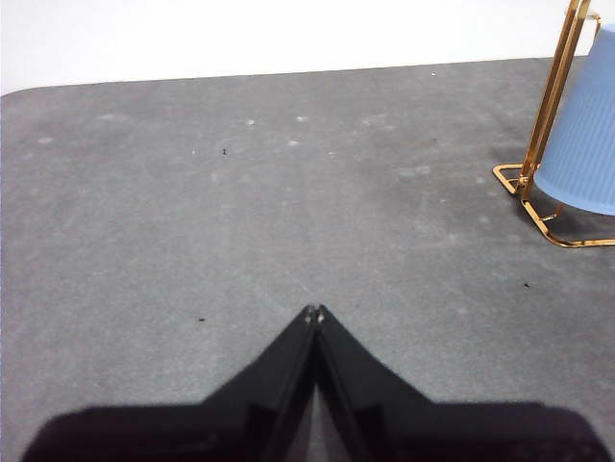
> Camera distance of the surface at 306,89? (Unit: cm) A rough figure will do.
It's about 62 centimeters away.
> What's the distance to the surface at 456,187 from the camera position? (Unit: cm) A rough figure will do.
Maybe 40 centimeters.
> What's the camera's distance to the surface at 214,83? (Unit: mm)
About 657 millimeters from the camera.
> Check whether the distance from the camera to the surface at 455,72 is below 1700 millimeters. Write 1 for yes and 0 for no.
1
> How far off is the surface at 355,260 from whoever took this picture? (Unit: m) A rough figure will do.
Depth: 0.32 meters.
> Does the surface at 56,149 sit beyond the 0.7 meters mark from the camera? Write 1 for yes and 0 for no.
0
